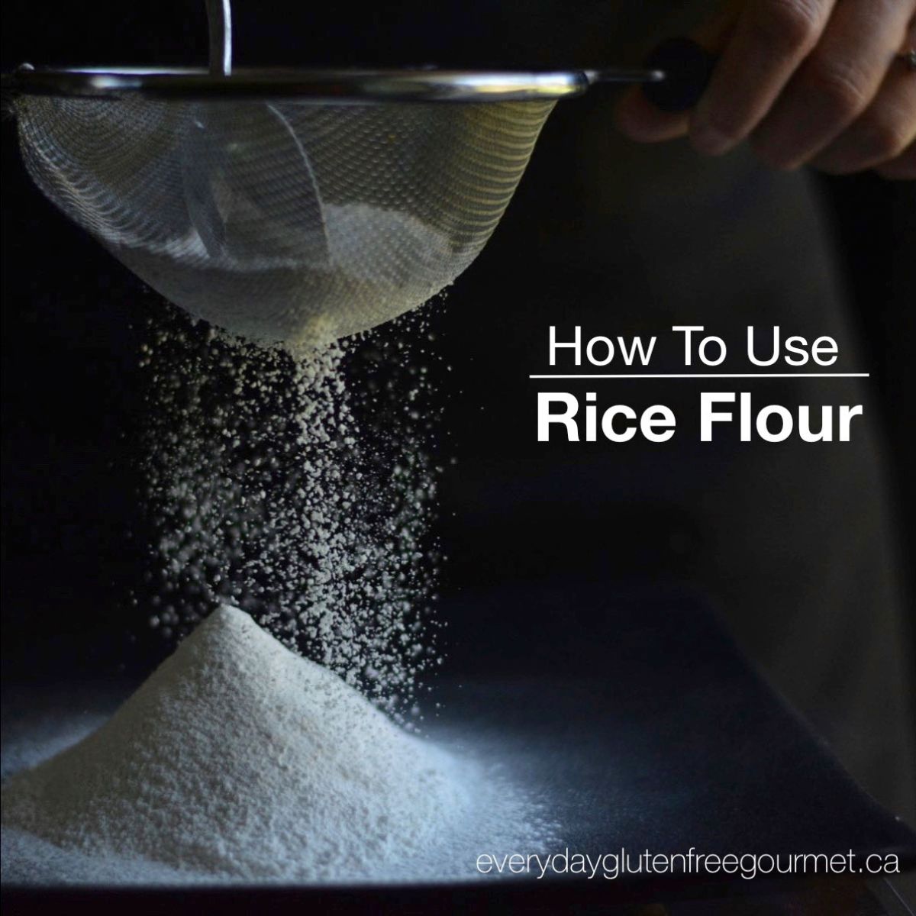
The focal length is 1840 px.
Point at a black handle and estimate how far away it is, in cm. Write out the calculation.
Position in the image: (678, 74)
Opposite edges: (661, 109), (695, 41)
Apparent size = sqrt((695 - 661)^2 + (109 - 41)^2) = 76 px
Physical size ≈ 2.2 cm
Distance from the camera = focal length * physical size / apparent size = 1840 * 2.2 / 76 = 53.3 cm
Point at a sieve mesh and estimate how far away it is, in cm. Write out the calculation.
Position in the image: (283, 198)
Opposite edges: (37, 184), (503, 210)
Apparent size = sqrt((503 - 37)^2 + (210 - 184)^2) = 467 px
Physical size ≈ 13.8 cm
Distance from the camera = focal length * physical size / apparent size = 1840 * 13.8 / 467 = 54.4 cm
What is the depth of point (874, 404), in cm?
65.5
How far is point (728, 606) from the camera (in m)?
0.688
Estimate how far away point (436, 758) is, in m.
0.643
